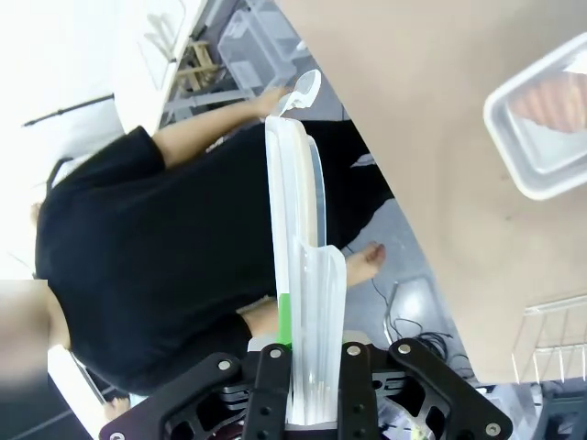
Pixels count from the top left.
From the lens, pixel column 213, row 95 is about 65 in away.
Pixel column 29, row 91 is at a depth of 57 in.
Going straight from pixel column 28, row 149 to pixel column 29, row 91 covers 24 in.
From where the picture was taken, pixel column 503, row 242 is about 16 in away.
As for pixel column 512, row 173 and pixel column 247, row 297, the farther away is pixel column 247, row 297.
